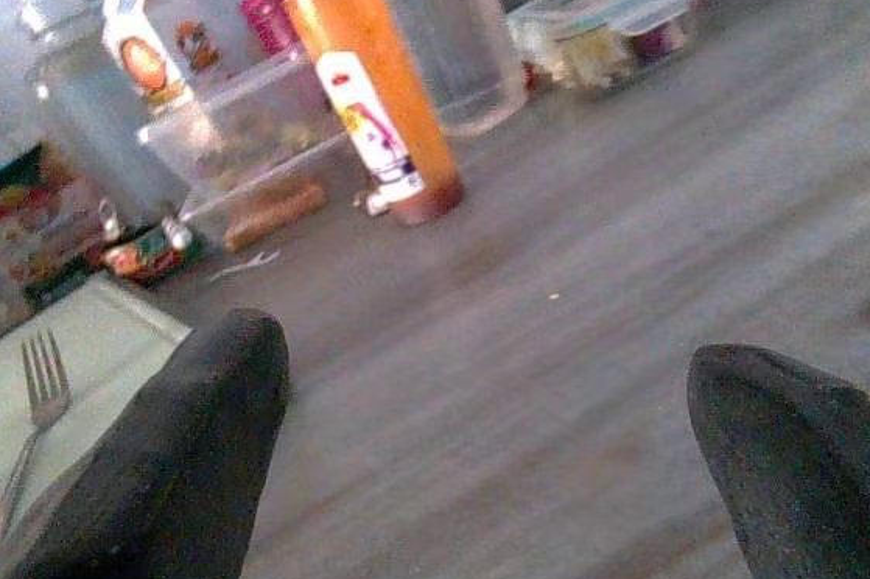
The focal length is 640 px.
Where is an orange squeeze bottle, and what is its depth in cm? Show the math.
Position in the image: (372, 87)
Endpoints: (330, 99), (415, 64)
Apparent size = √((415 − 330)² + (99 − 64)²) = 92 px
Actual size ≈ 5.5 cm
Distance = focal length × actual size ÷ apparent size = 640 × 5.5 ÷ 92 = 38.3 cm
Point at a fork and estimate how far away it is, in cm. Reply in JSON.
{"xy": [49, 405], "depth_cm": 35.5}
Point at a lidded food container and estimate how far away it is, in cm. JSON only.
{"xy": [612, 11], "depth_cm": 43.5}
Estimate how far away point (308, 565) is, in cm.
20.2
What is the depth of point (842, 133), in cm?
28.0
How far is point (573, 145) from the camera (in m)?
0.392
